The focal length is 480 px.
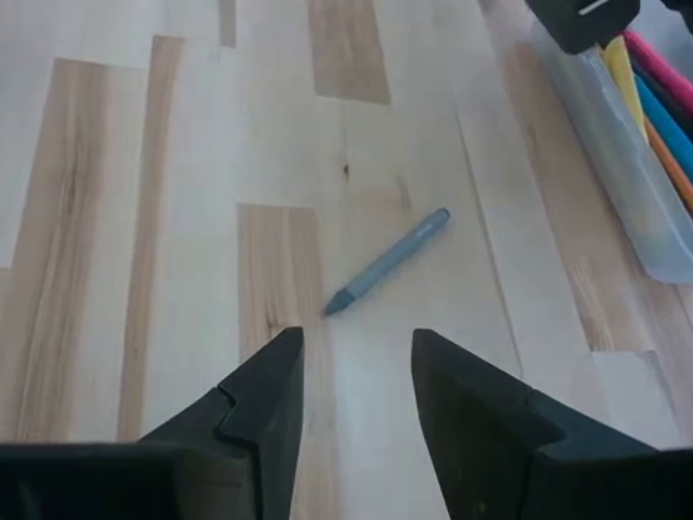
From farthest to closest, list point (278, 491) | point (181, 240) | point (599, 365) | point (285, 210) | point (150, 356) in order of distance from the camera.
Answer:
point (599, 365), point (285, 210), point (181, 240), point (150, 356), point (278, 491)

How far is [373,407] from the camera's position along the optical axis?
19.9 centimetres

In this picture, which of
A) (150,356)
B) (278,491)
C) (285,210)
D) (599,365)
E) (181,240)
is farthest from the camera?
(599,365)

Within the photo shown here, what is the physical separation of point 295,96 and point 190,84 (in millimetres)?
56

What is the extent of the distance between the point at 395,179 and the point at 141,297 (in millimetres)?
141

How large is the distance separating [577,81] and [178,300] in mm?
285

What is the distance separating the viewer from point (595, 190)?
30.5 centimetres

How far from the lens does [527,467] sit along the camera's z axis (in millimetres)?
61

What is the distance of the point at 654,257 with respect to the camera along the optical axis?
0.910 feet

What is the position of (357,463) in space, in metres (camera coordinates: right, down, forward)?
(0.004, 0.080, 0.187)

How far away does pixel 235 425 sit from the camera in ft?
0.204

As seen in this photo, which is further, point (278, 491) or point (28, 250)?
point (28, 250)

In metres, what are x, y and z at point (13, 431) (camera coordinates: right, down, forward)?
(-0.113, 0.058, 0.153)

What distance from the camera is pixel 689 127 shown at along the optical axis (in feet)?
1.078

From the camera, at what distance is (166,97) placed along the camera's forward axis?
0.232 meters

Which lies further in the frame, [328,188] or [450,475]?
[328,188]

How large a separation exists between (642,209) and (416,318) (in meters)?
0.156

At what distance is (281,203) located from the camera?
0.227 m

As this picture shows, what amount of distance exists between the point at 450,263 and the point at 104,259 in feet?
0.524

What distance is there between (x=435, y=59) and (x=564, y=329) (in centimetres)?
18.4

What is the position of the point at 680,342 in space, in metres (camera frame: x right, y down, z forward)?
(0.183, 0.046, 0.272)

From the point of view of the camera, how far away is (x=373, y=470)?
18.8 centimetres

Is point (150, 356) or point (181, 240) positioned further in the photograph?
point (181, 240)
